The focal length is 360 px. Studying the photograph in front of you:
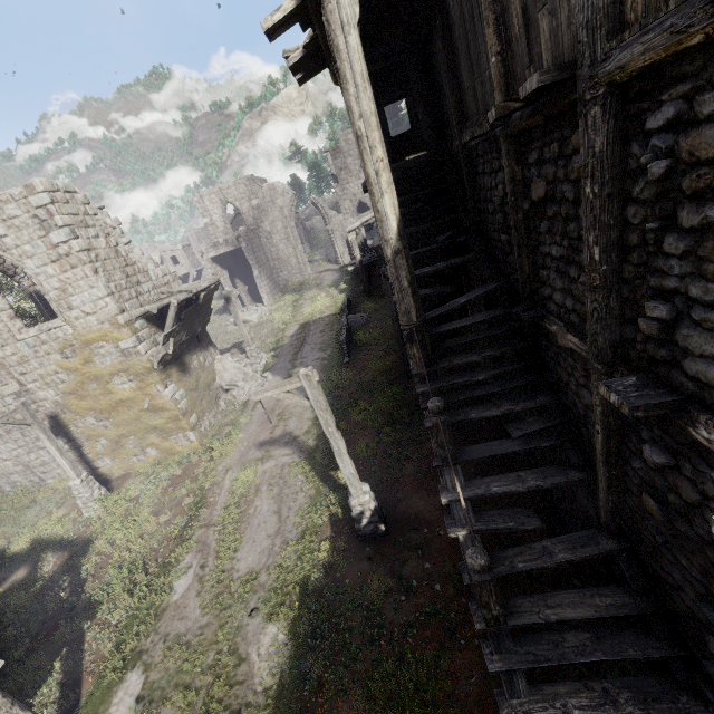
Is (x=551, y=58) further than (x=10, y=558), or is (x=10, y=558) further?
(x=10, y=558)

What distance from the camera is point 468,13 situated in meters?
5.72

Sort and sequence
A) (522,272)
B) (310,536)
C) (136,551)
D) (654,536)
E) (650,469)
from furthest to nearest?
(136,551) > (310,536) > (522,272) > (654,536) > (650,469)

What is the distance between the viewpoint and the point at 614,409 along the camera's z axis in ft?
13.6

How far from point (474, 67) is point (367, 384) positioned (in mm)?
11722

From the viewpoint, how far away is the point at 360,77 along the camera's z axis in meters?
5.28

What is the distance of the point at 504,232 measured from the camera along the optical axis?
6727mm

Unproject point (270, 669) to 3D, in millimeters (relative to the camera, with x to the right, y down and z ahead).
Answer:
(-1733, 6273, 7156)

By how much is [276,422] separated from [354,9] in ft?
44.3

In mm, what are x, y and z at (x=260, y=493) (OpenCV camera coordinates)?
(-3212, 4549, 11883)

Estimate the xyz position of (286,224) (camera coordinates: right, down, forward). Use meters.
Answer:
(-6.99, -13.04, 35.22)

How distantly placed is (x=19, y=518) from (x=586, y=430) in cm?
2307

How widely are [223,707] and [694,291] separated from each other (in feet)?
31.9

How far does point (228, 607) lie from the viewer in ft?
28.3

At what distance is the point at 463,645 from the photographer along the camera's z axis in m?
6.52

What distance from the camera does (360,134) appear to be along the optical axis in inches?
220

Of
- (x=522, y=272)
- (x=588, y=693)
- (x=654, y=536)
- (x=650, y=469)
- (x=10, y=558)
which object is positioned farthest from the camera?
(x=10, y=558)

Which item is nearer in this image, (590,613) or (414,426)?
(590,613)

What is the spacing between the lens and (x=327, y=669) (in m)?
6.90

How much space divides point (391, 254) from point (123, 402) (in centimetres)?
1395

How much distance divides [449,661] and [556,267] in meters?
6.93

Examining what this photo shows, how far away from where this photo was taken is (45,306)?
17.0m
